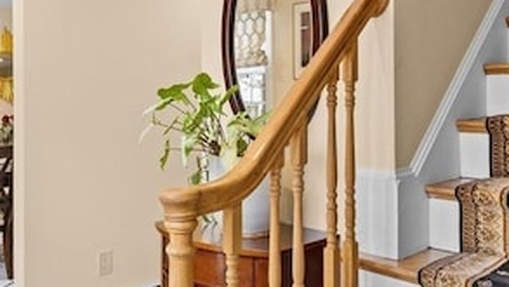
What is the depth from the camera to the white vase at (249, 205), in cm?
179.3
